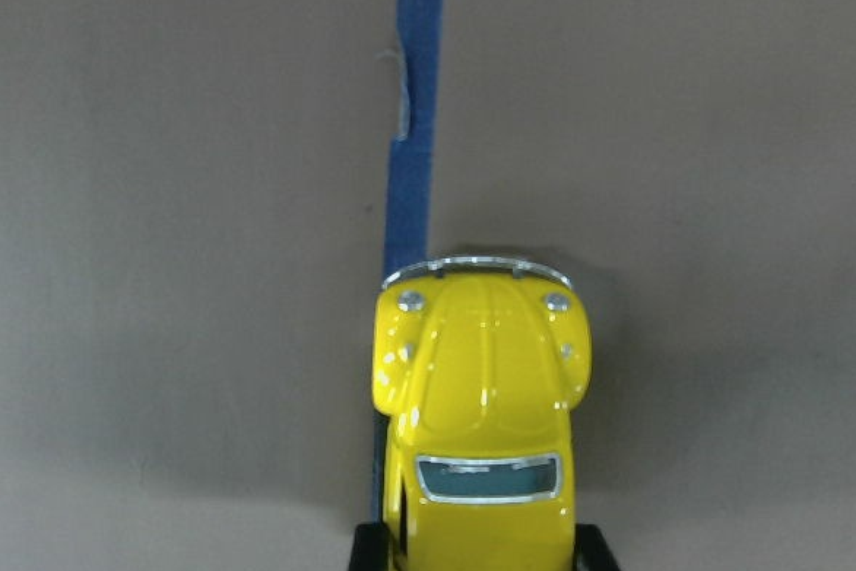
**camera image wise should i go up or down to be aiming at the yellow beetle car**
up

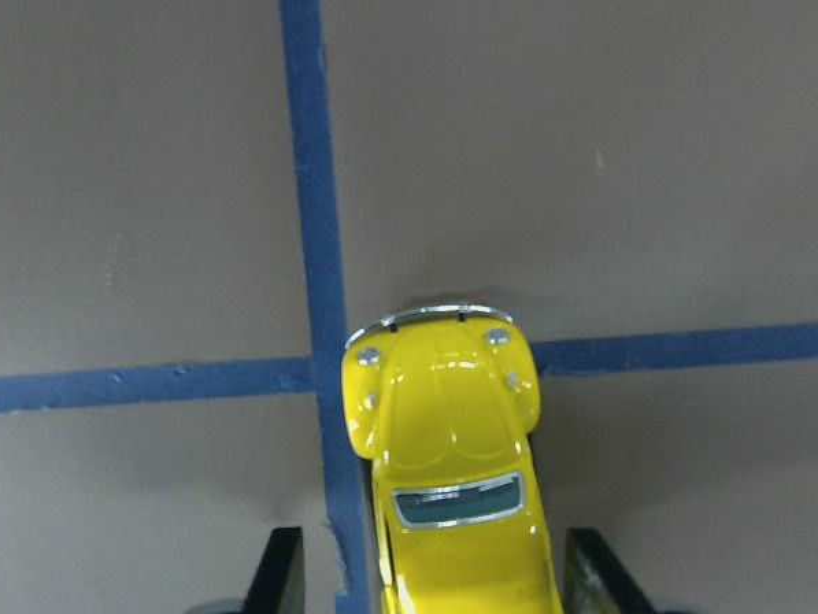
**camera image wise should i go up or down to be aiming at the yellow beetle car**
up

